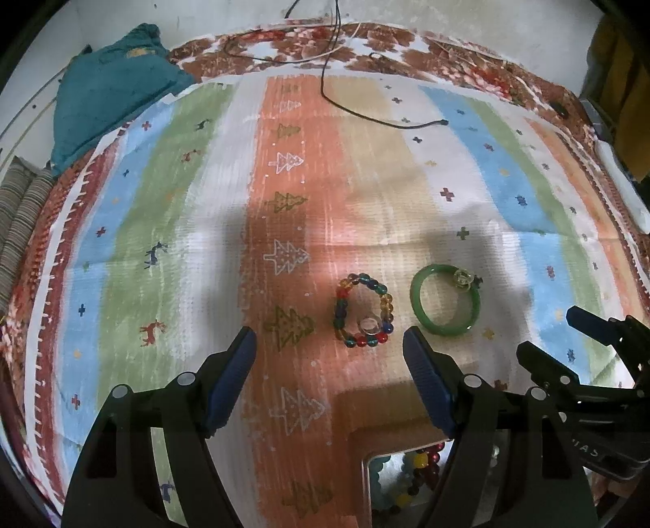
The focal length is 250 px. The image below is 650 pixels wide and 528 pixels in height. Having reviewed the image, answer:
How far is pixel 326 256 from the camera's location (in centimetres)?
23.1

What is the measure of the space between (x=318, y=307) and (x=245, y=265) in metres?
0.08

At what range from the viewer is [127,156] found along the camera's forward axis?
294mm

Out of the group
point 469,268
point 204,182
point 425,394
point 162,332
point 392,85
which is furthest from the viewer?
point 392,85

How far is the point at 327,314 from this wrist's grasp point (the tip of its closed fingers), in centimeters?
7.7

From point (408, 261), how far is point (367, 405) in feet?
0.45

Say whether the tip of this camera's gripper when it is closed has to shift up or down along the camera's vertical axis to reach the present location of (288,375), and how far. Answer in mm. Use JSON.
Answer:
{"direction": "down", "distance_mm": 49}

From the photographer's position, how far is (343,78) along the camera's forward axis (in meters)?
0.39

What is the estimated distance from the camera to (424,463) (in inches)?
5.58

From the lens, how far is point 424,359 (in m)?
0.09

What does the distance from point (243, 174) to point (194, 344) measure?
0.20 m

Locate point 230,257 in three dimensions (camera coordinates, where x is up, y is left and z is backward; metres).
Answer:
(0.010, 0.093, -0.222)

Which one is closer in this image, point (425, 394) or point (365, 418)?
point (425, 394)

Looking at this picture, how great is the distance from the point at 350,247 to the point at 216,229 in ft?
0.44

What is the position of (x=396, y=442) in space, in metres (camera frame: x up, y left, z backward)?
(-0.107, -0.041, -0.122)

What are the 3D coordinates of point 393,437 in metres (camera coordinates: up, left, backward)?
(-0.113, -0.043, -0.135)

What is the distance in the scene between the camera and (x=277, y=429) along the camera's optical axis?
0.519 feet

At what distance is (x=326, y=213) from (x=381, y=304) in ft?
0.35

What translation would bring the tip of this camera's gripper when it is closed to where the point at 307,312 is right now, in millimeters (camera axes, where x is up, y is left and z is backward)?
(-3, 18, -76)

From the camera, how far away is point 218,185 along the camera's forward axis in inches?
10.17

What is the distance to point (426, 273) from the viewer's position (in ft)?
0.75

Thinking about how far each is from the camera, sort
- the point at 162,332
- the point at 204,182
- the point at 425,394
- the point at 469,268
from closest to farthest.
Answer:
the point at 425,394
the point at 162,332
the point at 469,268
the point at 204,182

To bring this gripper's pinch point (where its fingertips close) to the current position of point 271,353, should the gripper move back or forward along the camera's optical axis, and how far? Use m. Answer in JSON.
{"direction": "forward", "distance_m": 0.057}

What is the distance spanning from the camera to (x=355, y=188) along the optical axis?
26.8cm

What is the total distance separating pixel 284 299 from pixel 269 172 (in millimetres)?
155

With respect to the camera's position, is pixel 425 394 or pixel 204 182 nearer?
pixel 425 394

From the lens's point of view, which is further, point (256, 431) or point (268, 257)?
point (268, 257)
